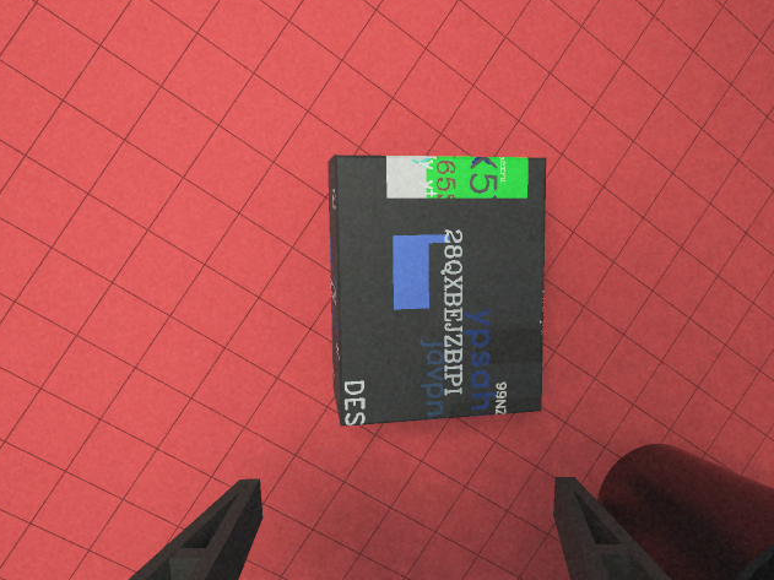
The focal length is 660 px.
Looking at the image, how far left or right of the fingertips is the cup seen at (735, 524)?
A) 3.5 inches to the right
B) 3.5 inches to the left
A) 3.5 inches to the right
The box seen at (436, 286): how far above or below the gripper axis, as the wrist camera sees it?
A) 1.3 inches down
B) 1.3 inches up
B) 1.3 inches up
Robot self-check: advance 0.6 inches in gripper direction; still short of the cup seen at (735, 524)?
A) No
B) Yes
B) Yes
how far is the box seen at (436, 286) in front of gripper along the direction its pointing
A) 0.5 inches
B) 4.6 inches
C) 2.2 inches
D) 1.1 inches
C) 2.2 inches
